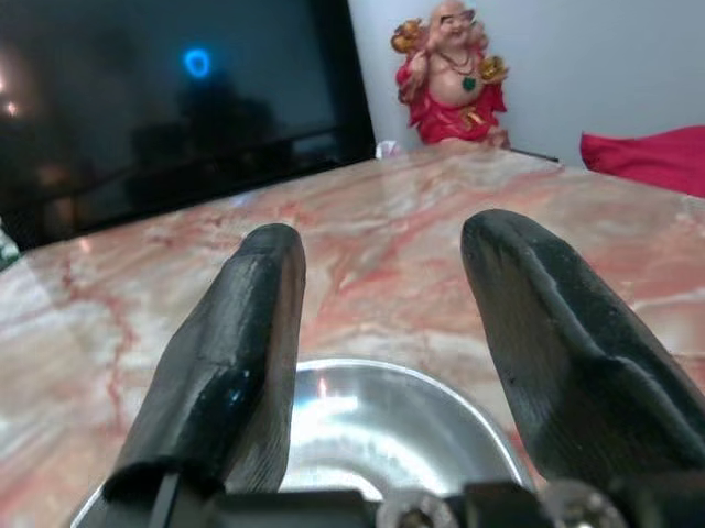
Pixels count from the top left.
**Question:** what is distance between the dish @ (x=375, y=436) and pixel (x=245, y=224)
I need it in centimeters.
**Answer:** 48.6 centimetres.

**Question:** What's the camera depth reading for the dish @ (x=375, y=436) in centimeters?
**Answer:** 22.0 centimetres.

**Question:** What distance separates pixel (x=144, y=272) from the camera in centimeters?
**Answer:** 55.7 centimetres.

**Question:** From this vantage point, how far off is pixel (x=424, y=297) in centimeters?
**Answer:** 35.2 centimetres.

**Question:** Give me the depth of pixel (x=532, y=198). I need it in centimeters.
**Answer:** 49.8 centimetres.

**Question:** Need the farther of pixel (x=415, y=339) and pixel (x=38, y=328) from the camera.
**Answer:** Pixel (x=38, y=328).

